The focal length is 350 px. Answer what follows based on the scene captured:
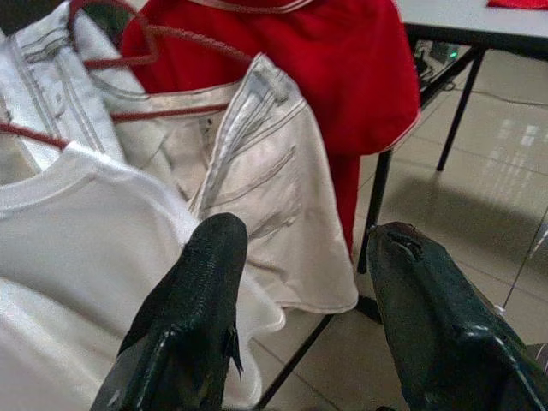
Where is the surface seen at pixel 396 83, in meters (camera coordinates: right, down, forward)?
(0.154, -0.155, 0.440)

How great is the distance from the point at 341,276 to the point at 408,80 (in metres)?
0.298

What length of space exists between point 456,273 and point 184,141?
0.423 metres

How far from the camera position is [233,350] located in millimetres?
85

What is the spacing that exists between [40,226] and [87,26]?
0.602 feet

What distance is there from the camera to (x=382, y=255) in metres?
0.091

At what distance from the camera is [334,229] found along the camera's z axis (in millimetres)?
486

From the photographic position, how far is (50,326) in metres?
0.205

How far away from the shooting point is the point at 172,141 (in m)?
0.430

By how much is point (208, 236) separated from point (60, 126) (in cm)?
29.6

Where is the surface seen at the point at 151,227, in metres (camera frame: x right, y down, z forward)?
(-0.087, 0.015, 0.244)

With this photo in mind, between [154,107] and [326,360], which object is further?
[326,360]

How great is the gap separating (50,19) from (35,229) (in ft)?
0.575

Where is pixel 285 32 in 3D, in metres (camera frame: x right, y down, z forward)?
(0.011, -0.203, 0.407)

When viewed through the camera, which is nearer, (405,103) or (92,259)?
(92,259)

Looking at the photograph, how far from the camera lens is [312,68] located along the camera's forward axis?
0.426 m

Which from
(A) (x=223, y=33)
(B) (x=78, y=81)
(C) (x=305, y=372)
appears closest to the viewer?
(B) (x=78, y=81)

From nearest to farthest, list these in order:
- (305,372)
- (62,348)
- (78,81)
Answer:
(62,348) < (78,81) < (305,372)

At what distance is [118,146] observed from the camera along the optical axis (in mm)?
332

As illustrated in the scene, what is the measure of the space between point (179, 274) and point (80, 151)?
6.57 inches

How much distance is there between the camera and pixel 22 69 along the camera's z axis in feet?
0.981

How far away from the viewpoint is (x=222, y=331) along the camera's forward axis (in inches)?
2.82
